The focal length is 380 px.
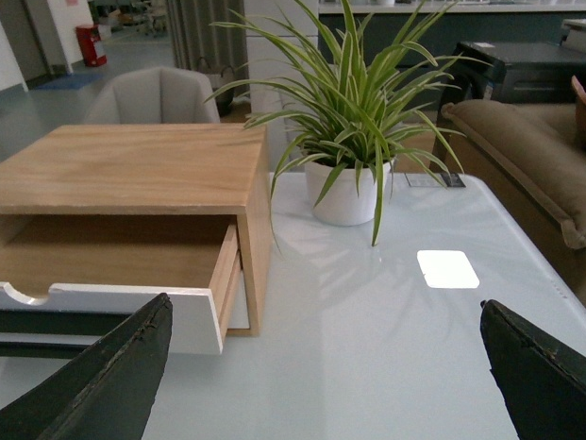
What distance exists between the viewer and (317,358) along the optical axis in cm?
48.8

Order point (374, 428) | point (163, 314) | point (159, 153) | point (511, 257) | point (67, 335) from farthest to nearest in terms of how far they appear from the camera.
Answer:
point (511, 257)
point (159, 153)
point (374, 428)
point (67, 335)
point (163, 314)

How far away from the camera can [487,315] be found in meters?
0.096

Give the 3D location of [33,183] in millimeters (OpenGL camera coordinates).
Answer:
(-307, 43, -443)

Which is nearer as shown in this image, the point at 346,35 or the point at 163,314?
the point at 163,314

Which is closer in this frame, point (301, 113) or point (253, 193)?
point (253, 193)

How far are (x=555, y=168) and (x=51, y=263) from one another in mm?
1249

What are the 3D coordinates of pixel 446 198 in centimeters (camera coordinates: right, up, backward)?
(34.6, 4.8, -84.2)

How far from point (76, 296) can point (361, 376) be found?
0.335 metres

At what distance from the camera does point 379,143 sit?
2.045ft

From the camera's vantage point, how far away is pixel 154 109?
1264 millimetres

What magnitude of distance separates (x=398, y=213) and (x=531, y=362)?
730 millimetres

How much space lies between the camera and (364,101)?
61.9 centimetres

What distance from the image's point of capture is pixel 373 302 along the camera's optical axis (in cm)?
57.3

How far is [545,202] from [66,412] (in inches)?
49.26

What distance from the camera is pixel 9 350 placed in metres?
0.326

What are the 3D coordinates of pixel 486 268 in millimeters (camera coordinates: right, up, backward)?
(332, -84, -638)

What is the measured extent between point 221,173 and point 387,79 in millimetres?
328

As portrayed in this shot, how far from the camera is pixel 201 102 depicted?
121.1cm

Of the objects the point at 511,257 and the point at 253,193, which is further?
the point at 511,257

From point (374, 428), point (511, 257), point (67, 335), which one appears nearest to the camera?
point (67, 335)

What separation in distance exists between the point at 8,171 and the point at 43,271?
0.472 feet

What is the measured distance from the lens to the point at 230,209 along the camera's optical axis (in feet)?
1.293
